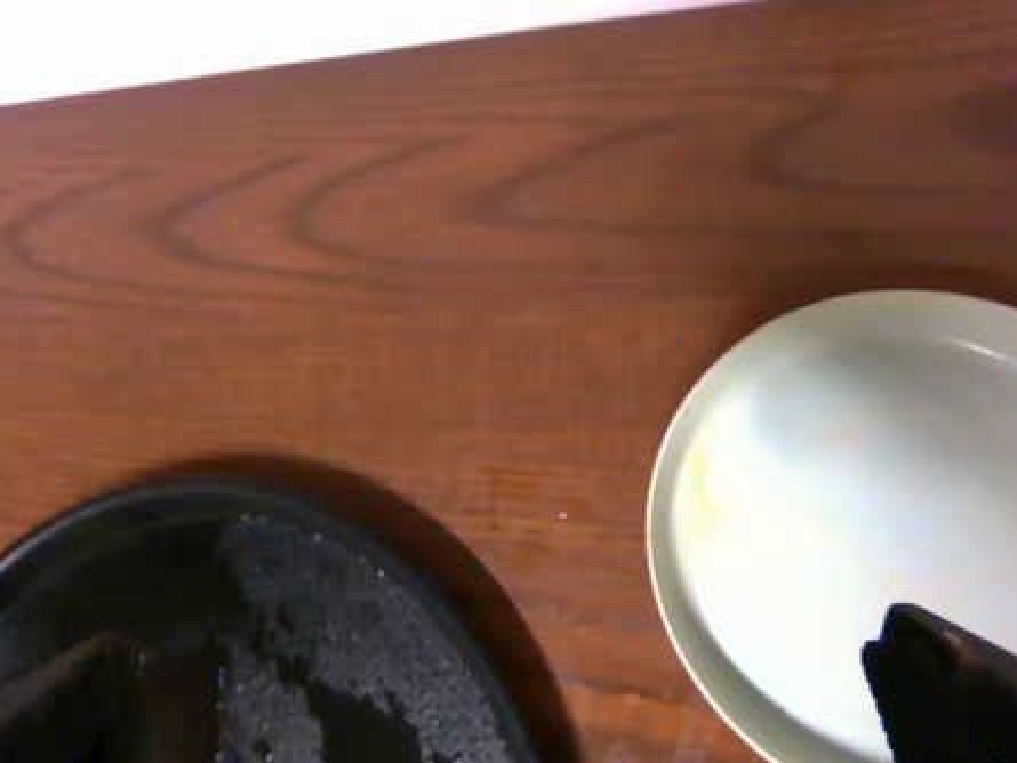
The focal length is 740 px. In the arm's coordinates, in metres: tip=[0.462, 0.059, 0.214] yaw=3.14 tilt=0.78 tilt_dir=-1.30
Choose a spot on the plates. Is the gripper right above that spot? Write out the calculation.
Plates: pixel (929, 574)
Where the gripper would land: (633, 662)
Error right in the image ≈ 0.110 m
Error up in the image ≈ 0.032 m
Image right, in the arm's axes = (cos(yaw), sin(yaw)) = (cos(3.14), sin(3.14)) = (-1.000, 0.002)
Image up, in the arm's axes = (-sin(yaw), cos(yaw)) = (-0.002, -1.000)
Move = error right · image right + error up · image up = 0.110 · (-1.000, 0.002) + 0.032 · (-0.002, -1.000) = (-0.110, -0.032) m
Goal = tip + move = (0.462, 0.059) + (-0.110, -0.032) = (0.352, 0.027) m
Distance to move = √((-0.110)² + (-0.032)²) = 0.115 m
Lined up (within 0.02 m)? 0.115 ≥ 0.02, so no
